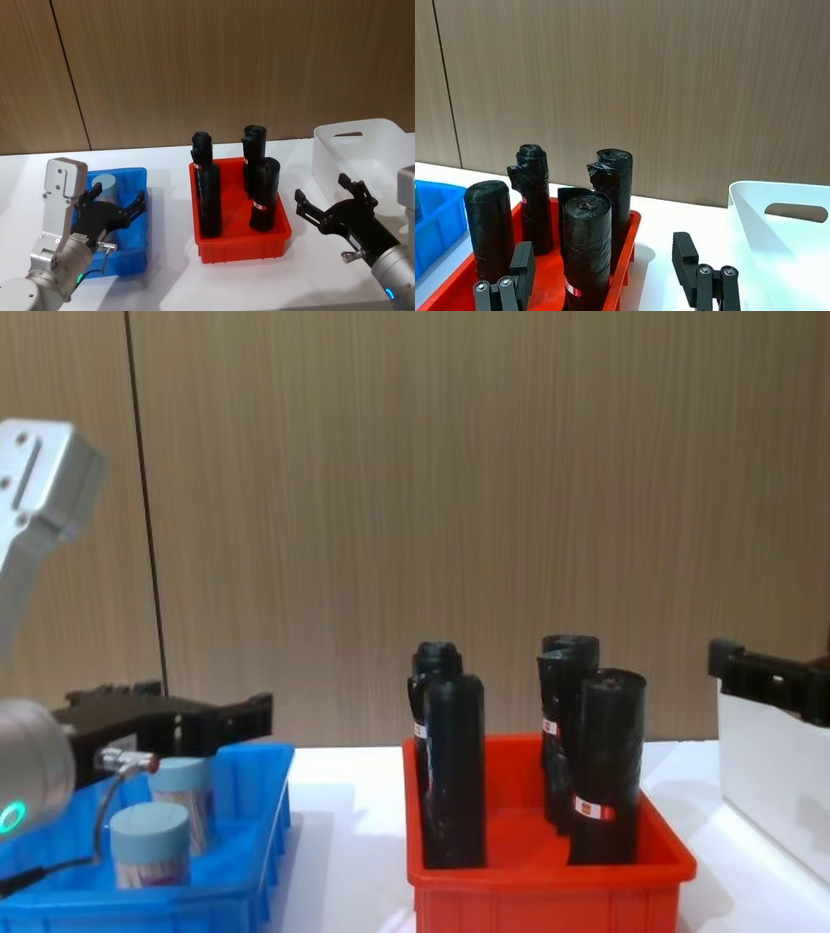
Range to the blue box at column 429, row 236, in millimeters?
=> 450
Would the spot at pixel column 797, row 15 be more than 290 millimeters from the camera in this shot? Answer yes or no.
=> yes
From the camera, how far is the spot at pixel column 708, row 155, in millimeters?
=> 597
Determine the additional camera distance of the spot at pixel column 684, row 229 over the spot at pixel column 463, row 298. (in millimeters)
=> 205
